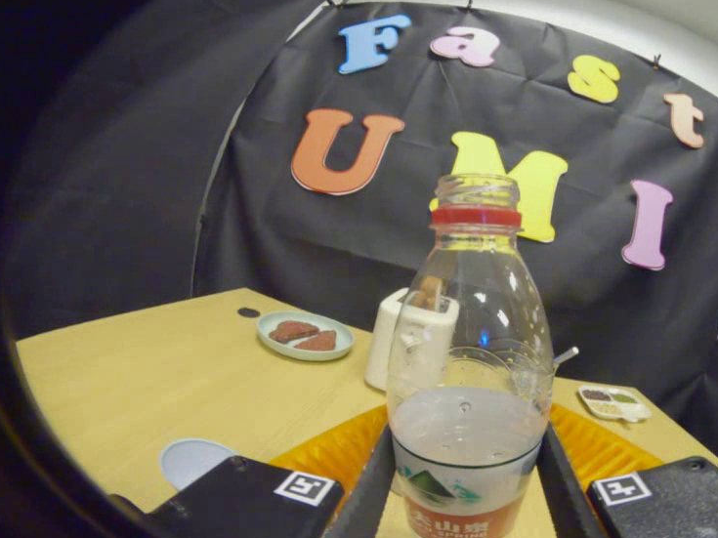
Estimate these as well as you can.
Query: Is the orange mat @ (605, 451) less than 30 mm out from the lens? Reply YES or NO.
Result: NO
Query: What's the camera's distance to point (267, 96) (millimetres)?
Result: approx. 952 mm
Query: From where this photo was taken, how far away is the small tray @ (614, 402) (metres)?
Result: approx. 0.445 m
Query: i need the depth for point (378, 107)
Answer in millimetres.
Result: approx. 879 mm
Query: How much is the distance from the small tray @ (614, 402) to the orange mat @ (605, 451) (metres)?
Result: approx. 0.622 m
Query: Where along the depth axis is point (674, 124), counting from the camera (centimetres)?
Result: approx. 57.3 cm
